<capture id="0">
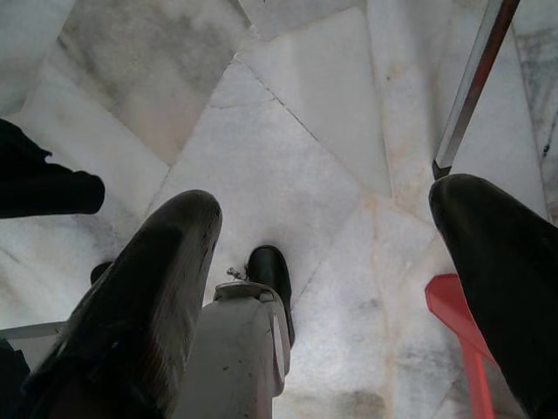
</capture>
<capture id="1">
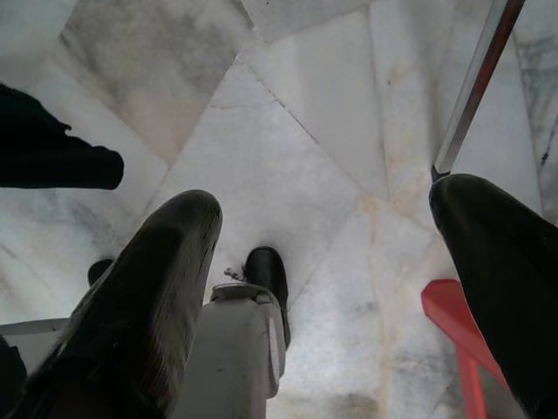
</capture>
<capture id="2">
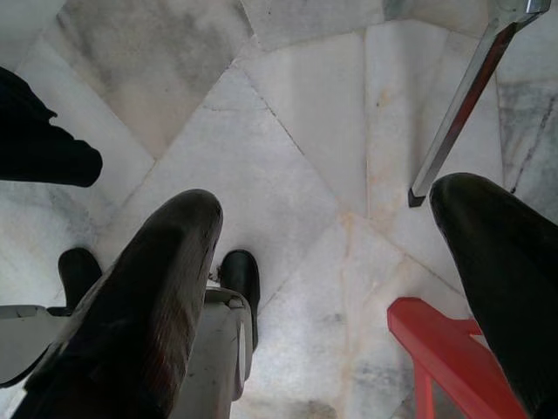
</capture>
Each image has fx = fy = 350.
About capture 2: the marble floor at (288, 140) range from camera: 64 centimetres.
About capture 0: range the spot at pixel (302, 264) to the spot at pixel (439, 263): 24 centimetres.
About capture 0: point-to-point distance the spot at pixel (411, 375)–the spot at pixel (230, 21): 71 centimetres.
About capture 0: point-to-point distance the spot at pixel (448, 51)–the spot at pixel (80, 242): 75 centimetres.
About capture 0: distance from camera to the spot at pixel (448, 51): 60 centimetres.
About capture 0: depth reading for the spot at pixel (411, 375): 63 centimetres.
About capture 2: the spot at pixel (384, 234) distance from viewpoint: 64 centimetres.
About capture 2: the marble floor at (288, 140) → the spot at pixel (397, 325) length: 37 centimetres.
